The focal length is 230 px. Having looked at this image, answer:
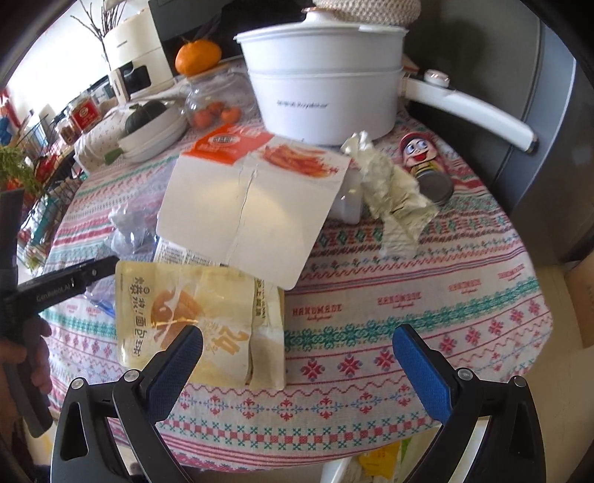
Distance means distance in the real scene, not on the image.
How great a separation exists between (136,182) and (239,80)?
262mm

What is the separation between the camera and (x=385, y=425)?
128 millimetres

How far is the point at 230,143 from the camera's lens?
156 mm

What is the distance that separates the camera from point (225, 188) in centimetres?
14.0

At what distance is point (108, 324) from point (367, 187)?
1.006ft

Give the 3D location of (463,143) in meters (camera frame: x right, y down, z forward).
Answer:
(0.344, -0.245, 0.336)

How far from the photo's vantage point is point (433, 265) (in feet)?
0.612

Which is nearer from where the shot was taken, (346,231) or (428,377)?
(428,377)

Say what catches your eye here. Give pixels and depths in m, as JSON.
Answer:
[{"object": "white electric pot", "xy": [323, 85], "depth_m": 0.195}, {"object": "flattened box", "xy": [253, 200], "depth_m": 0.141}, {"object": "twisted tissue", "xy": [393, 200], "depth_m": 0.173}, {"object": "cartoon-printed can", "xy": [427, 167], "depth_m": 0.187}, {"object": "yellow pouch", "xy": [185, 308], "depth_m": 0.156}]

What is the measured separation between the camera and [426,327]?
0.529 feet

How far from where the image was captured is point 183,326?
6.01 inches

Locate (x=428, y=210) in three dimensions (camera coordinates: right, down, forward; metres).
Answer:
(0.110, -0.043, 0.169)

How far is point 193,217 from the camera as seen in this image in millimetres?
142

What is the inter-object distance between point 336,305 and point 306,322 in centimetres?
2.8

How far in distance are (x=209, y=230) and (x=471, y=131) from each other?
19.38 inches

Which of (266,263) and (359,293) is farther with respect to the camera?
(359,293)

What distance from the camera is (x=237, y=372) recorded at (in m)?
0.137

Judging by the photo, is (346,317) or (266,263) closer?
(266,263)
